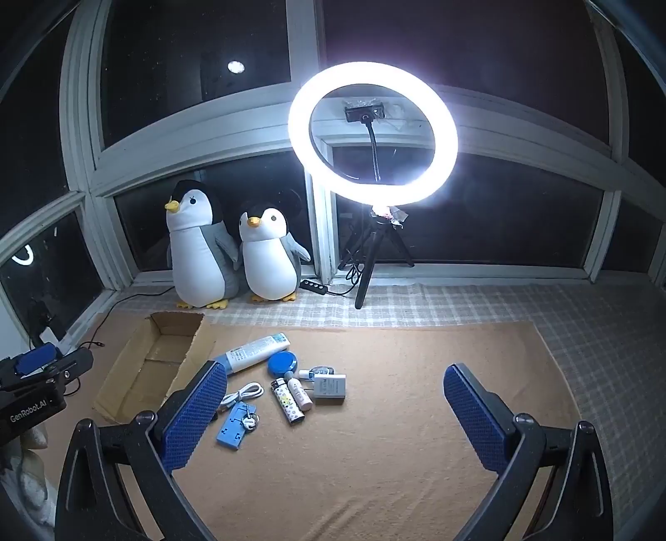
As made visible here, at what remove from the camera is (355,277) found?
1.928 feet

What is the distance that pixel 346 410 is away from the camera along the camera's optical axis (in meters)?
0.349

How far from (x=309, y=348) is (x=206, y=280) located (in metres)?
0.285

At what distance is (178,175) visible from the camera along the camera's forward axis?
0.529 metres

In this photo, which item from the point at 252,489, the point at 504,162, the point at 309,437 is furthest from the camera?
the point at 504,162

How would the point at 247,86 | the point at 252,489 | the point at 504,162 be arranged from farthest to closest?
the point at 504,162, the point at 247,86, the point at 252,489

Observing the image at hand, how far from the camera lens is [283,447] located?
0.302 meters

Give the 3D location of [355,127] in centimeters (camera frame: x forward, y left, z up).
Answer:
(40.1, -4.0, 29.2)

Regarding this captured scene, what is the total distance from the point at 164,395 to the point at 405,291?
0.552 m

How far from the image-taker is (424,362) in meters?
0.410

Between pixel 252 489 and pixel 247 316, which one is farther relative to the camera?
pixel 247 316

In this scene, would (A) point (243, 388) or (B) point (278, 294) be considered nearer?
(A) point (243, 388)

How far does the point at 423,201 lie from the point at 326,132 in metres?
0.267

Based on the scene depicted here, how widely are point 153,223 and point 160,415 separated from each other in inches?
30.29

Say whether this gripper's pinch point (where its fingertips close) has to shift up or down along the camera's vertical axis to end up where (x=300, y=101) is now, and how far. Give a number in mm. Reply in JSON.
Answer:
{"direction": "up", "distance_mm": 305}

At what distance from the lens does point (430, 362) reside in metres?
0.408

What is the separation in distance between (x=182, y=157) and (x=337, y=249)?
1.416ft

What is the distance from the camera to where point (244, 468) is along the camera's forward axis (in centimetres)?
27.2

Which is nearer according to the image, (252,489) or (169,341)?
(252,489)

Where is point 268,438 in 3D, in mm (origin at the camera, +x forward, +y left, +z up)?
(315, 93, -214)

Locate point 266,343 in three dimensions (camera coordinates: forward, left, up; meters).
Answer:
(0.438, 0.120, -0.098)

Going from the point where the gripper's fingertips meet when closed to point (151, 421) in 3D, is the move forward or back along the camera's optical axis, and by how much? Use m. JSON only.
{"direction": "back", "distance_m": 0.068}

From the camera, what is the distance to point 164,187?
548 millimetres

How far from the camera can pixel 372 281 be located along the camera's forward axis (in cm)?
61.9

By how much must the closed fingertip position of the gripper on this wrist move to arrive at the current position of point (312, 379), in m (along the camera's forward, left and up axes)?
(0.263, 0.035, -0.109)

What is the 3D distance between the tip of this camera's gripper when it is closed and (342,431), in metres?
0.254

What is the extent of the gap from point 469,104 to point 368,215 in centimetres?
32.8
